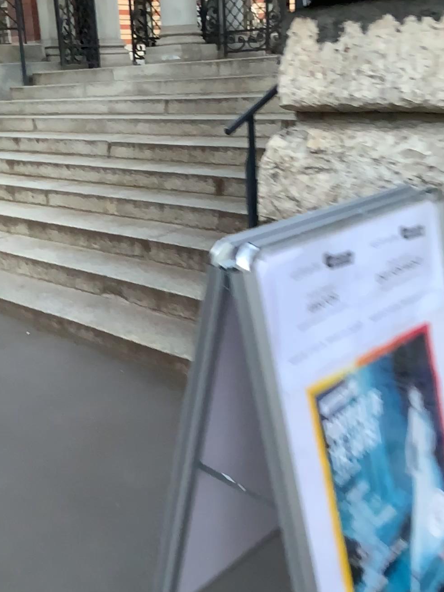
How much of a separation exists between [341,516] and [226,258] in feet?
1.73

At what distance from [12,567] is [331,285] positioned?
1468 millimetres

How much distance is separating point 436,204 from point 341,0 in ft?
4.16

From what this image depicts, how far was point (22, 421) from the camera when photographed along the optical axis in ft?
9.69

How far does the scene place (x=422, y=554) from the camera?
4.94 ft

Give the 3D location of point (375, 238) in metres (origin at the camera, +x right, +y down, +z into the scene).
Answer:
(0.26, -0.10, 1.25)

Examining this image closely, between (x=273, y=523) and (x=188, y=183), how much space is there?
3.24 m

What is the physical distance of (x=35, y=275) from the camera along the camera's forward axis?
14.6 feet

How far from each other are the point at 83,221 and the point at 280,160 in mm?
2360

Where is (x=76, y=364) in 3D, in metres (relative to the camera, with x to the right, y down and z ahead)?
(-0.70, 0.33, 3.47)

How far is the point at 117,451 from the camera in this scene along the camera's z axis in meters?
2.73

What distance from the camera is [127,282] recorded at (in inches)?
156

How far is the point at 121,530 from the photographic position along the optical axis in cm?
230

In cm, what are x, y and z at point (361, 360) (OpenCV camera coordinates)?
(24, 11, 123)

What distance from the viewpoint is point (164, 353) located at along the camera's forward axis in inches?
134

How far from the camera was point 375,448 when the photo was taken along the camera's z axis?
132 centimetres

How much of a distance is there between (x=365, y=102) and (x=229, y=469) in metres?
1.43

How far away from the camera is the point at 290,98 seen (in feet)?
8.17
